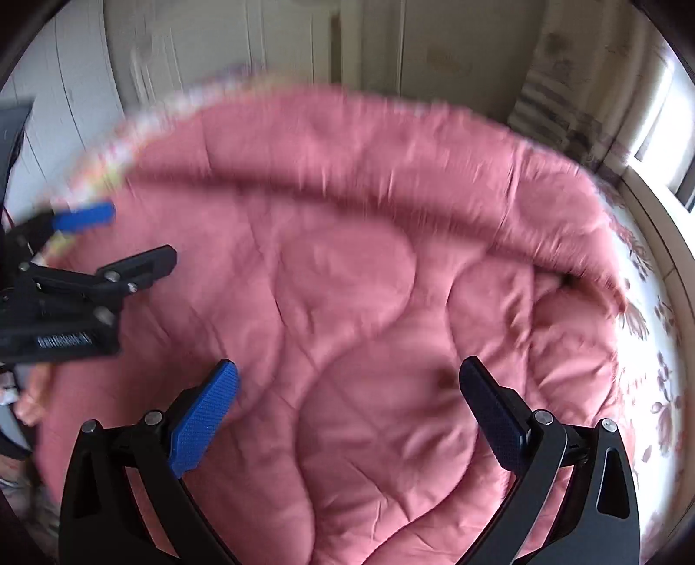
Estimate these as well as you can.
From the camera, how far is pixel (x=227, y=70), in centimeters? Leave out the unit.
74.1
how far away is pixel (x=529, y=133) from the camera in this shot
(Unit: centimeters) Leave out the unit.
57.4
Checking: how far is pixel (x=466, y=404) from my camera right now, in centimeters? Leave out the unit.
10.8
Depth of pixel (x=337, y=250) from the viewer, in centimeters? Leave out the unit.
15.1
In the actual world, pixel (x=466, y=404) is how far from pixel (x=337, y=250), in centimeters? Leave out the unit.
10.6
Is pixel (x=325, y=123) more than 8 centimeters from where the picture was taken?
Yes
